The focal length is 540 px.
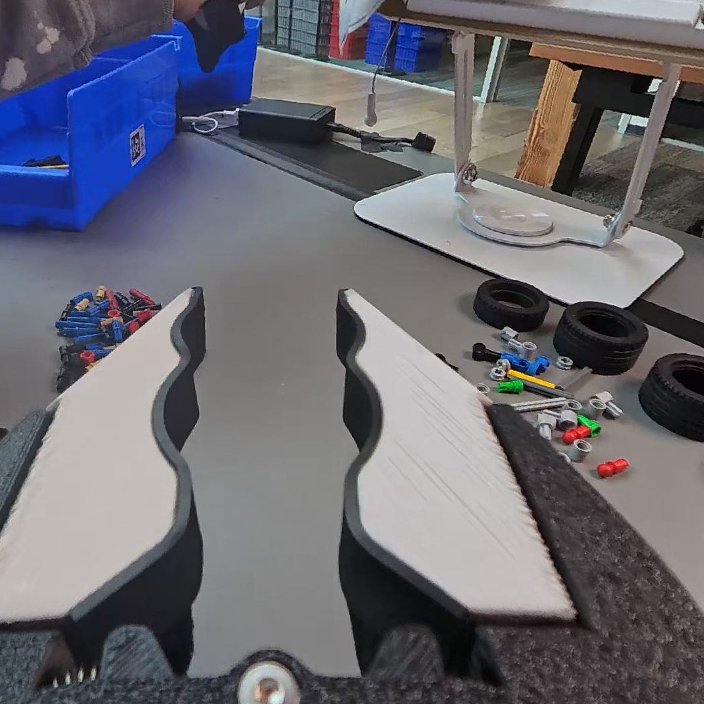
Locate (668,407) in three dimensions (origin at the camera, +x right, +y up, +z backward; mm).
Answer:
(148, -27, -287)

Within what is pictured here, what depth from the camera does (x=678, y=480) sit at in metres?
0.264

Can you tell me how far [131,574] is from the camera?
0.207ft

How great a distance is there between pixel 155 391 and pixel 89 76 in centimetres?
62.6

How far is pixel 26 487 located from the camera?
0.072 meters

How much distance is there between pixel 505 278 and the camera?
1.300ft

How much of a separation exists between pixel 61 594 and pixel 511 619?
53mm

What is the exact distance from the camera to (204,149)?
22.62 inches

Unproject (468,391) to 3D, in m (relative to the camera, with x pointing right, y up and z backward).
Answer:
(0.020, -0.007, -0.102)

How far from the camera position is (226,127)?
65.3 centimetres

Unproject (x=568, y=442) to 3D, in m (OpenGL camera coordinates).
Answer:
(0.098, -0.042, -0.272)

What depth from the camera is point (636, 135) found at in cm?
352.2

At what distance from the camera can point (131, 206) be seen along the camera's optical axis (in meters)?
0.438

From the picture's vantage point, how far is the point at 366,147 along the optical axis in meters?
0.626
